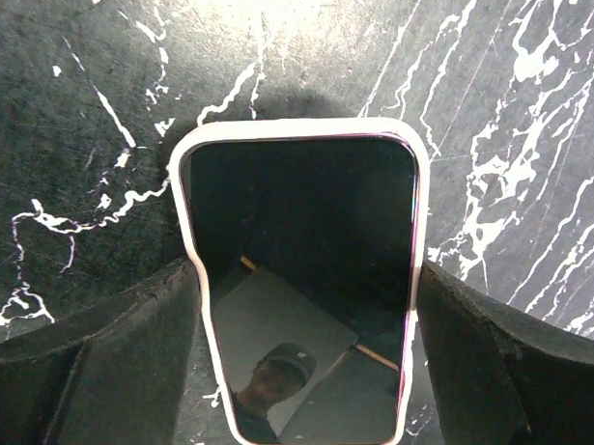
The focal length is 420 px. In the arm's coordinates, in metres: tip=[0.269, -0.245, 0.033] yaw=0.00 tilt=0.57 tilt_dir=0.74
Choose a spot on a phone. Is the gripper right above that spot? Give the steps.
Phone: pixel (300, 191)
Spot straight below the gripper: (308, 267)
Offset right in the picture ≈ -0.003 m
Offset up in the picture ≈ 0.031 m
Picture right, in the arm's axes = (cos(yaw), sin(yaw)) = (cos(0.00), sin(0.00)) = (1.000, 0.000)
Picture up, in the arm's axes = (-sin(yaw), cos(yaw)) = (0.000, 1.000)
Move = offset right · picture right + offset up · picture up = -0.003 · (1.000, 0.000) + 0.031 · (0.000, 1.000) = (-0.003, 0.031) m
Goal = tip + move = (0.269, -0.245) + (-0.003, 0.031) = (0.266, -0.214) m
Distance to move = √((-0.003)² + 0.031²) = 0.031 m
Lined up (within 0.02 m)? 0.031 ≥ 0.02, so no
